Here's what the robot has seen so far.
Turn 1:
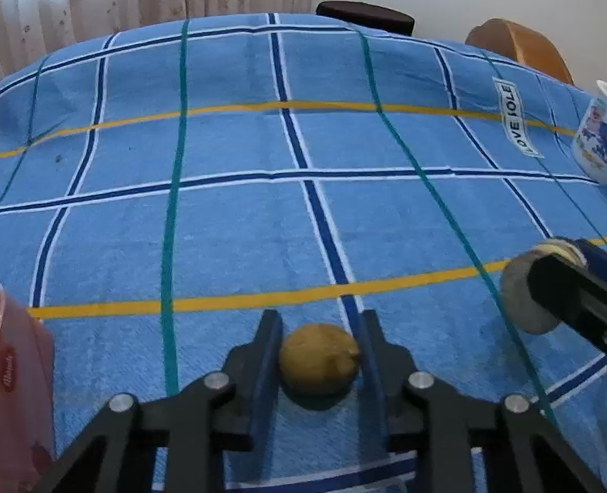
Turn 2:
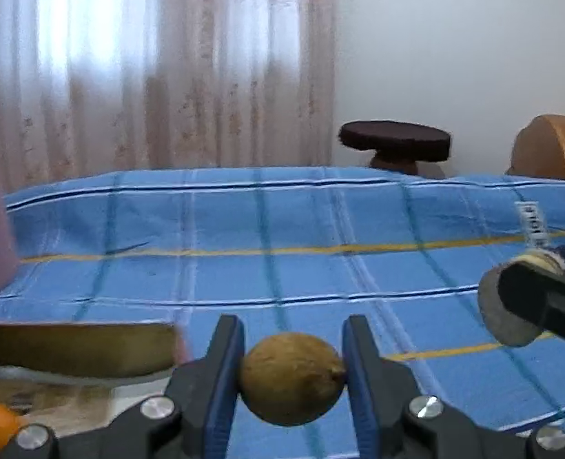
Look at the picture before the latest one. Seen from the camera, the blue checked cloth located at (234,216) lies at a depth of 16.3 cm.
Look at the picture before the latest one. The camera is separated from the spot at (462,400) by 6.7 cm.
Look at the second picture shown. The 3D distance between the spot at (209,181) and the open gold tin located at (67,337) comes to 25.2 cm.
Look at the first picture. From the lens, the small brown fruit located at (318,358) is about 10.1 cm away.
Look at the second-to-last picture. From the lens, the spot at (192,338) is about 12.1 cm away.
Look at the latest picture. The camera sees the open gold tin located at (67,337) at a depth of 22.7 cm.
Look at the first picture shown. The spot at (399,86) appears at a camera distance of 24.3 cm.
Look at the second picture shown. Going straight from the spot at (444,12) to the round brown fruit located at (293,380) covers 264.0 cm.
